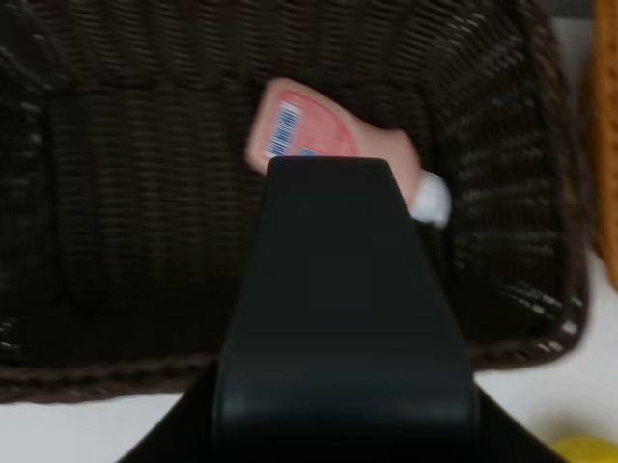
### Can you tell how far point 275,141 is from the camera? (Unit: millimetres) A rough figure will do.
325 millimeters

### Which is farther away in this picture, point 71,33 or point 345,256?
point 71,33

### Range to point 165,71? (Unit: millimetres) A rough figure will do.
321 millimeters

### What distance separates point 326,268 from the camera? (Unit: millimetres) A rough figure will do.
101 millimeters

